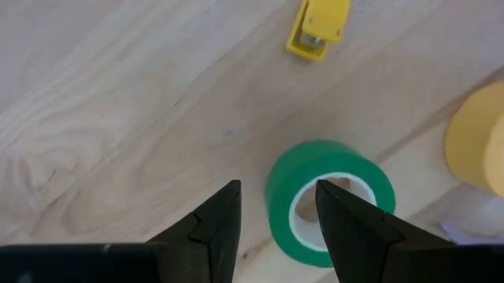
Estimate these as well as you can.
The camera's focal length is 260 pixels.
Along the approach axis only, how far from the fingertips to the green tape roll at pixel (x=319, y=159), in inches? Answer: 0.5 in
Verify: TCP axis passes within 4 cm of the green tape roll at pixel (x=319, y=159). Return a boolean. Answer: true
